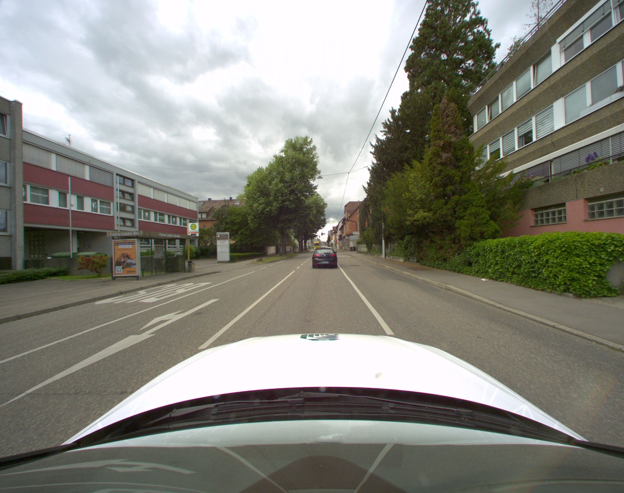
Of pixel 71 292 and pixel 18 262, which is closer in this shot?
pixel 71 292

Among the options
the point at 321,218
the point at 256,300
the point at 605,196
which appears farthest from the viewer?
the point at 321,218

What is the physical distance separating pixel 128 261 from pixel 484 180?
18.2 metres

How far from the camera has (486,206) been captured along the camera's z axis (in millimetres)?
10695

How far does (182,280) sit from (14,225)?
13.9 meters

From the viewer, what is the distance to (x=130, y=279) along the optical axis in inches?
498

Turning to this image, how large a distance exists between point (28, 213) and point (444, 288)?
2778cm

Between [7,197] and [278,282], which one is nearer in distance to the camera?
[278,282]

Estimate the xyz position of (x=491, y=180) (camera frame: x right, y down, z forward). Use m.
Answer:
(7.69, -2.78, 10.23)

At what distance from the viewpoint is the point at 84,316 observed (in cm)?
621

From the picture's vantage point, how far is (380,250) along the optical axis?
83.3 feet

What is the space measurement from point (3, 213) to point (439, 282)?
26.7 m

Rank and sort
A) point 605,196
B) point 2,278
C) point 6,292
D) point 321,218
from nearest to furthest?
point 605,196, point 6,292, point 2,278, point 321,218

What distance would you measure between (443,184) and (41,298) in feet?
52.4

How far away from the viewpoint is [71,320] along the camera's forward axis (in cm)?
598

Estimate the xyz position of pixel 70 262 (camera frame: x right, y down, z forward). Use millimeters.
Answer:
(-17053, 1208, 16226)

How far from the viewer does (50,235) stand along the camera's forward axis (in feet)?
71.6

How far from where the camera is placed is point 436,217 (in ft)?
35.1

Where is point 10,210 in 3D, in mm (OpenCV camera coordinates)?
(-20710, -2323, 15828)

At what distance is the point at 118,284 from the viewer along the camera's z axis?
35.7 feet

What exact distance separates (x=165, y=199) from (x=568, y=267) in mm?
39048

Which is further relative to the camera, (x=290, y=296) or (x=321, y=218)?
(x=321, y=218)

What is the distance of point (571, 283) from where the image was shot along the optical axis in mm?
5820
